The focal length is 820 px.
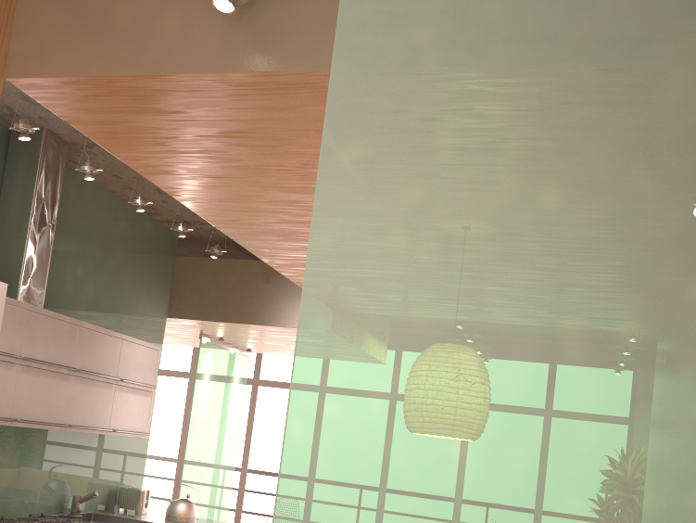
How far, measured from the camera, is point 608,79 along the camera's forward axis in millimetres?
1291

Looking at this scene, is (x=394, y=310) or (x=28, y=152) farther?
(x=28, y=152)

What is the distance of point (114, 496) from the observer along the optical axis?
21.5 ft

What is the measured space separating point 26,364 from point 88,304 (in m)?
1.31

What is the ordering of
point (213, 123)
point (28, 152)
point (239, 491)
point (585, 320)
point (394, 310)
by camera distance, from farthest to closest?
1. point (239, 491)
2. point (28, 152)
3. point (213, 123)
4. point (394, 310)
5. point (585, 320)

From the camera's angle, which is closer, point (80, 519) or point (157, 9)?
point (157, 9)

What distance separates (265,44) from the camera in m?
2.71

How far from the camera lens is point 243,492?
37.0 feet

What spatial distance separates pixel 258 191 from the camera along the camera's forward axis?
3.92 meters

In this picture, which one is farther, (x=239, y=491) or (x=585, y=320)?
(x=239, y=491)

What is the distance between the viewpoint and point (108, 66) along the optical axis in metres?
2.86

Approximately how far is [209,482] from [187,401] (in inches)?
140

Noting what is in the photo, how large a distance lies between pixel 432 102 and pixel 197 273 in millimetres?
6202

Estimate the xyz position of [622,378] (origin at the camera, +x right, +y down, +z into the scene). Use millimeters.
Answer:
(391, 168, 1173)

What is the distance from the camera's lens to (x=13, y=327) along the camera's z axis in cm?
476

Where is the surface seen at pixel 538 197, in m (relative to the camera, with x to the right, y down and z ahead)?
(0.29, -0.09, 1.27)

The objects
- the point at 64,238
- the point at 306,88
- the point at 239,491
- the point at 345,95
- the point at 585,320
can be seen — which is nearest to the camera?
the point at 585,320

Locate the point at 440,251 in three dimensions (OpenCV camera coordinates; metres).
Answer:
(0.14, -0.01, 1.29)

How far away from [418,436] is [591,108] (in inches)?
21.9

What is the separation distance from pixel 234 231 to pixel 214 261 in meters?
2.71

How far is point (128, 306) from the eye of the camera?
670 cm

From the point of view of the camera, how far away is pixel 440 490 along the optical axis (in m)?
1.20

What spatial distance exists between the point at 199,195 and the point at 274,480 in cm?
789
